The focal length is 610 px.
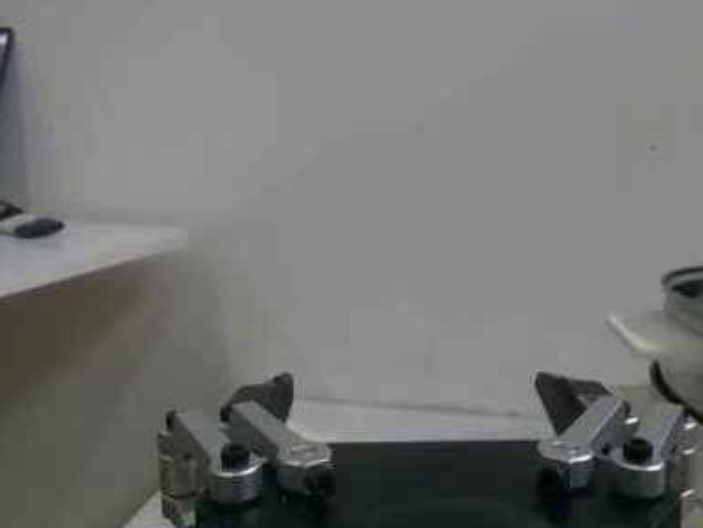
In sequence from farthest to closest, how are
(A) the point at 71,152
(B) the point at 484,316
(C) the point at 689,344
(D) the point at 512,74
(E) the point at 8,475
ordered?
1. (E) the point at 8,475
2. (A) the point at 71,152
3. (B) the point at 484,316
4. (D) the point at 512,74
5. (C) the point at 689,344

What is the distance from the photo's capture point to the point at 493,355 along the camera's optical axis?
72.2cm

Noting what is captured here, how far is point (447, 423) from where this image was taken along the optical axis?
0.695 meters

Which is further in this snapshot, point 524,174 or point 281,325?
point 281,325

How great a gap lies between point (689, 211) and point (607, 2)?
243mm

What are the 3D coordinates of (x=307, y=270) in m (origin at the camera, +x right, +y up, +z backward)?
(-0.052, -0.007, -0.740)

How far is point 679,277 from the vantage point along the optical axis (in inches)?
18.43

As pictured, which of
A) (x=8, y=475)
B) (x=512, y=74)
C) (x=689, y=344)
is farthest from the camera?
(x=8, y=475)

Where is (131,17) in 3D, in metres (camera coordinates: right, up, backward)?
(-0.259, 0.291, -0.722)

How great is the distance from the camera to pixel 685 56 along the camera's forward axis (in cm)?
62.4

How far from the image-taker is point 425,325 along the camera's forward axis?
0.729 metres

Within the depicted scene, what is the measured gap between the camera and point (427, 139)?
2.253 ft

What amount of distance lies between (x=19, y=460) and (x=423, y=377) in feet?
1.835

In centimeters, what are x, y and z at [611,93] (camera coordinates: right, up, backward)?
(28.4, 18.6, -64.3)

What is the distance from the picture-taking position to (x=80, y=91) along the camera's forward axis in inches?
29.45

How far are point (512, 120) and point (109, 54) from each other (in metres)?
0.482

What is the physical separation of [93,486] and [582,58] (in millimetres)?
816

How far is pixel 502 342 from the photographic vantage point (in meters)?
0.717

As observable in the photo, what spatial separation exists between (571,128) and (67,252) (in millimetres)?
524

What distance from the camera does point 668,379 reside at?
0.400m

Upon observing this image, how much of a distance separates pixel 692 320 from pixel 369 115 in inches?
16.80

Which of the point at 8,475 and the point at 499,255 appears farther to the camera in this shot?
the point at 8,475

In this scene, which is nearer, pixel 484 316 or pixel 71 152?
pixel 484 316
